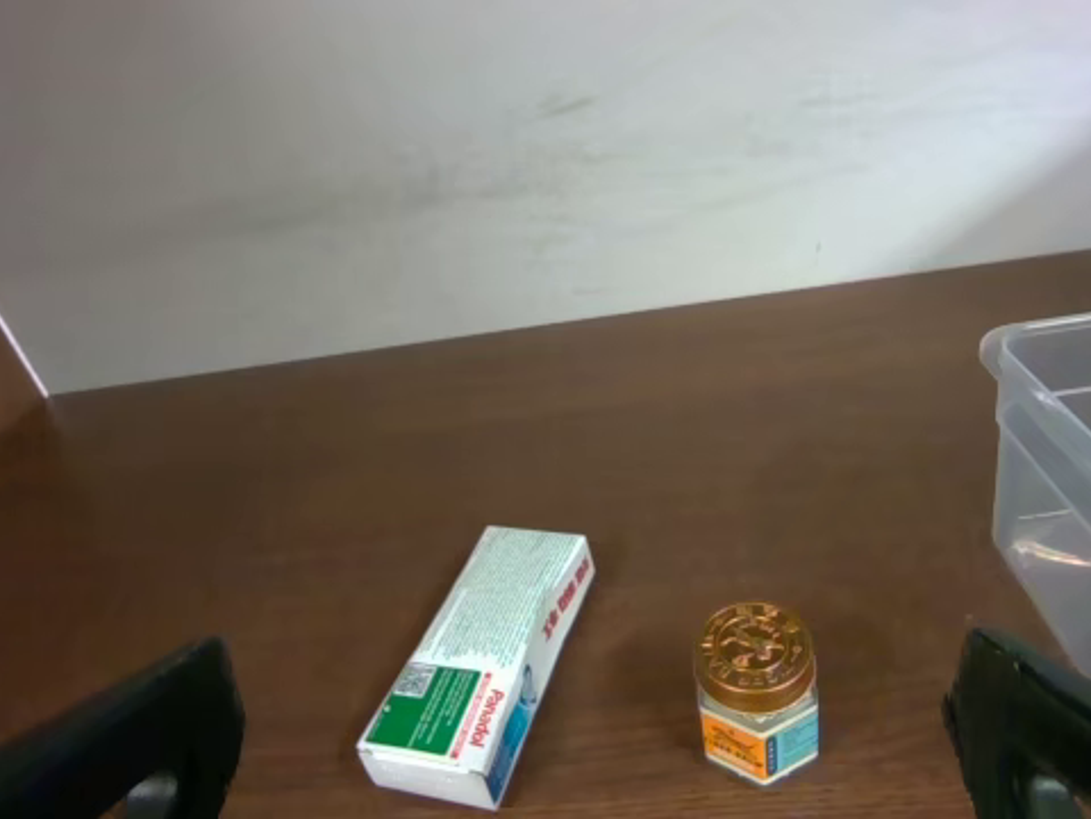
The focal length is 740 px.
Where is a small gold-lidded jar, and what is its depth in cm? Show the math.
Position in the image: (753, 647)
Edges: (698, 696), (813, 690)
Apparent size = sqrt((813 - 698)**2 + (696 - 690)**2) = 115 px
Actual size ~ 3.7 cm
Depth = focal length * actual size / apparent size = 740 * 3.7 / 115 = 23.8 cm
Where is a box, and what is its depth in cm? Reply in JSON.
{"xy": [442, 742], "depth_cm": 25.1}
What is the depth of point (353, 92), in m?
0.546
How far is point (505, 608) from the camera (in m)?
0.301
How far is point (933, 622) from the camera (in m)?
0.300
